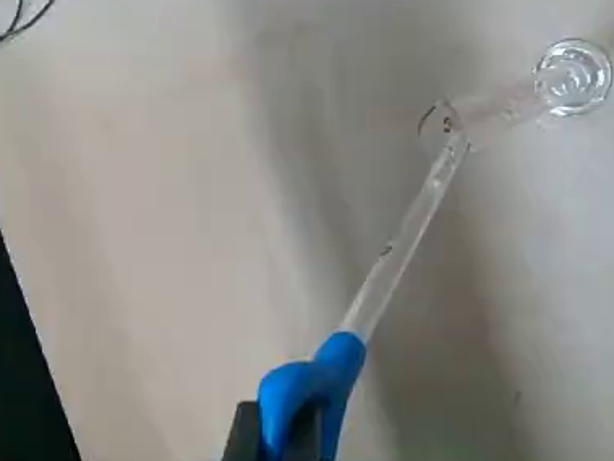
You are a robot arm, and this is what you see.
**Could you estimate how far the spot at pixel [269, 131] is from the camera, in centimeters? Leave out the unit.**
73.1

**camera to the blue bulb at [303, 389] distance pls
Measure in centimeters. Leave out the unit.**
15.1

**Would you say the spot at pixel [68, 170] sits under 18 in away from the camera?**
no

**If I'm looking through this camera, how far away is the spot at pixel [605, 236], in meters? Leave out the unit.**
0.521

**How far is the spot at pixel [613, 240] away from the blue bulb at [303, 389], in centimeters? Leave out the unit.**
44.8

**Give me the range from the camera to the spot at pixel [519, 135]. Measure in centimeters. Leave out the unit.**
54.2

